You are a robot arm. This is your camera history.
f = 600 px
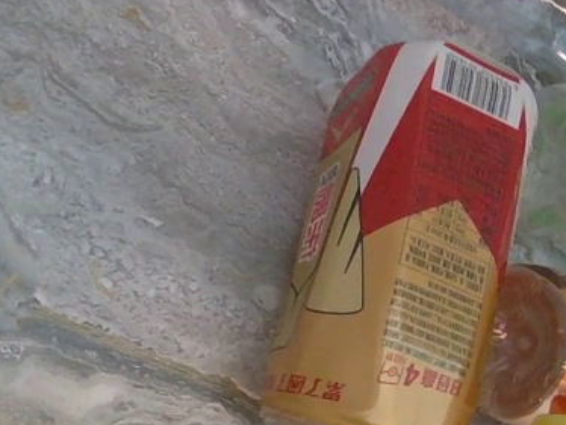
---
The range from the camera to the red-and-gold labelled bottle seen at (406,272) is 7 inches.
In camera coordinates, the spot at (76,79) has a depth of 9 inches.
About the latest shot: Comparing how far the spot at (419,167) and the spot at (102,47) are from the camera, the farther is the spot at (102,47).
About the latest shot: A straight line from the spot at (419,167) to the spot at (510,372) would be 3 inches long.
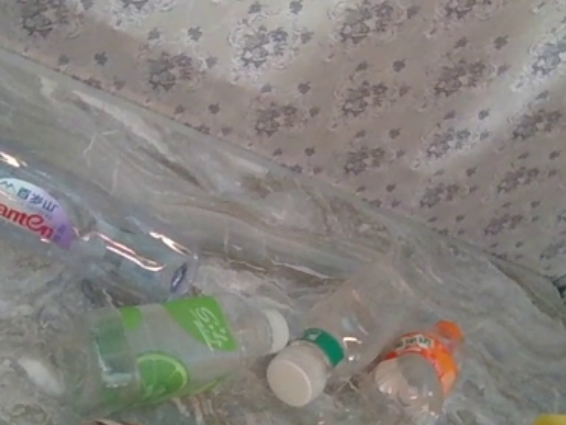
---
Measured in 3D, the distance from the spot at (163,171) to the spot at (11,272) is 7 inches.
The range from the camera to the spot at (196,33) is 20 inches.
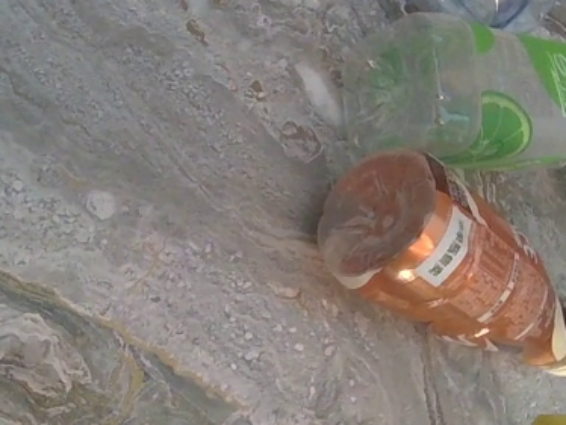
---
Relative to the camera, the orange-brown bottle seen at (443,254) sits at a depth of 8 inches.
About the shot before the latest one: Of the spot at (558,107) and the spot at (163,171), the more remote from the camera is the spot at (558,107).
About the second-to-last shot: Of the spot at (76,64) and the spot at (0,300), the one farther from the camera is the spot at (76,64).
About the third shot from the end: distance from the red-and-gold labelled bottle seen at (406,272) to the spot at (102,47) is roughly 6 inches
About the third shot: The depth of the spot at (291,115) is 10 inches.
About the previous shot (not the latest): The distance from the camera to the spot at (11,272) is 15 inches.
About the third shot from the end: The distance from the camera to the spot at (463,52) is 8 inches.
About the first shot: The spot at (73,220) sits 8 inches from the camera.
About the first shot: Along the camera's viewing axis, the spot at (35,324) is 8 inches out.
